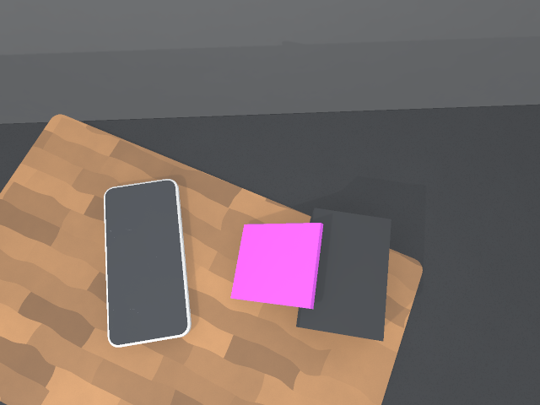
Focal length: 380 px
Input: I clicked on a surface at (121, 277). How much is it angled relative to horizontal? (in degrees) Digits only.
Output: 0
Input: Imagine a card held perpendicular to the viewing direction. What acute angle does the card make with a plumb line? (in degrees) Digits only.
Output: 72
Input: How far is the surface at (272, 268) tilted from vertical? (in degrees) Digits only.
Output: 55
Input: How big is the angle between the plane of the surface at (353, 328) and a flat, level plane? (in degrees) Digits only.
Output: 0
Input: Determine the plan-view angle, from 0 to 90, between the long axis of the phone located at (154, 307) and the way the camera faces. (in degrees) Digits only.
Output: 8
